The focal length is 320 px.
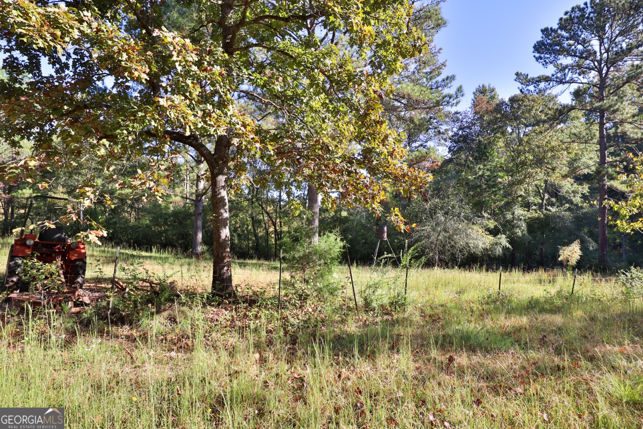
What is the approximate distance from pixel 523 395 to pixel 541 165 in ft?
68.5

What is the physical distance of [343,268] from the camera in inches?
360

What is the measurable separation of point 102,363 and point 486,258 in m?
20.0

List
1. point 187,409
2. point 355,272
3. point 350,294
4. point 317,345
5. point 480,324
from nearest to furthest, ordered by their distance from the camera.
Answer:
point 187,409 < point 317,345 < point 480,324 < point 350,294 < point 355,272

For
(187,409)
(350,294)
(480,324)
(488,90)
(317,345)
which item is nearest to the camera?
(187,409)

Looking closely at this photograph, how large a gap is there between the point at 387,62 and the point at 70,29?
16.0ft

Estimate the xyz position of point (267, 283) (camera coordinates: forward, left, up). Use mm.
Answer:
(8297, 1391, -1766)

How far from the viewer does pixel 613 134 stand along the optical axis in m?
21.3

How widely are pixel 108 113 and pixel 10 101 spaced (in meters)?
1.09

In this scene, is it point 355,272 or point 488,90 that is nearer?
point 355,272

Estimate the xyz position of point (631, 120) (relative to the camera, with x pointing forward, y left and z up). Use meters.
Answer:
(16.64, -15.88, 4.80)

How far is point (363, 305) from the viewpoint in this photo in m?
6.79

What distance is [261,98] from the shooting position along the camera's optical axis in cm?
656

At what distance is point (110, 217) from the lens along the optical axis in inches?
915

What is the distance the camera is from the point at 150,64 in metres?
4.51

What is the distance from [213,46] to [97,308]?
462 centimetres

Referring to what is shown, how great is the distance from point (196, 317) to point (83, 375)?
164 centimetres

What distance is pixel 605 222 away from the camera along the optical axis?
17.8 metres

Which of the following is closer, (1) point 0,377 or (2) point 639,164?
(1) point 0,377

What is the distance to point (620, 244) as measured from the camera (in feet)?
87.1

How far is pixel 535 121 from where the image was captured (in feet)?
64.5

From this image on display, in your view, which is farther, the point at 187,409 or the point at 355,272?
the point at 355,272

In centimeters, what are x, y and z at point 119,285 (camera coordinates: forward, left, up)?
(573, 357, -126)
